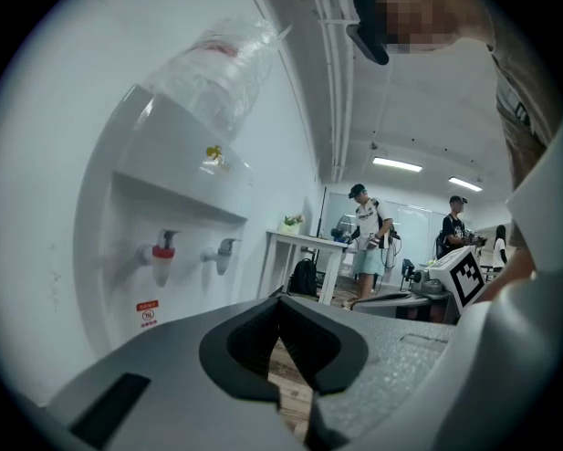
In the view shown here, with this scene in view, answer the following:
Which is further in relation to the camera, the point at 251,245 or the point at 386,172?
the point at 386,172

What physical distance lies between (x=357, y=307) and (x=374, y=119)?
4099mm

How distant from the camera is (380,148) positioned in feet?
9.967

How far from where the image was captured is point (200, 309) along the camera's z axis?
0.753 feet

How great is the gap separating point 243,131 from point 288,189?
2.872 ft

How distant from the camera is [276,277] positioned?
147.6cm

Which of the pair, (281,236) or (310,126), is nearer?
(281,236)

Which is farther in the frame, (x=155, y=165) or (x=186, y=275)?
(x=186, y=275)

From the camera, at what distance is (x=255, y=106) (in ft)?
2.121

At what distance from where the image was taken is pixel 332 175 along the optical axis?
380.2cm

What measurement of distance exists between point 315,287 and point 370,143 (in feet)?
13.100

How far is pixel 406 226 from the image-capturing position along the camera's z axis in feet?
10.948

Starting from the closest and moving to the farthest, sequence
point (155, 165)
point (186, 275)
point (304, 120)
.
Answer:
point (155, 165) < point (186, 275) < point (304, 120)

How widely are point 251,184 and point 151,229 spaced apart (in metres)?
0.204

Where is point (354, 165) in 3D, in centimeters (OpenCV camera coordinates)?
(238.5, -195.1, 398.5)

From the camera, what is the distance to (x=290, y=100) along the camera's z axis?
1080mm

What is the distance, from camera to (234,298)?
302mm

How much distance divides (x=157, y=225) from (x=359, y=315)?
233 mm

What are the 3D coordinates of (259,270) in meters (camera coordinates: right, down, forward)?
(-0.180, 0.373, 1.091)

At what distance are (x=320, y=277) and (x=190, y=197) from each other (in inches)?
125.69

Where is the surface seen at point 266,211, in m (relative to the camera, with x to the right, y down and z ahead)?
(-0.113, -0.109, 1.049)

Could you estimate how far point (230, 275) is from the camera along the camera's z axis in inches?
11.48

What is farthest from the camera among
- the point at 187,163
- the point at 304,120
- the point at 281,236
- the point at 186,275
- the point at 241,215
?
the point at 304,120
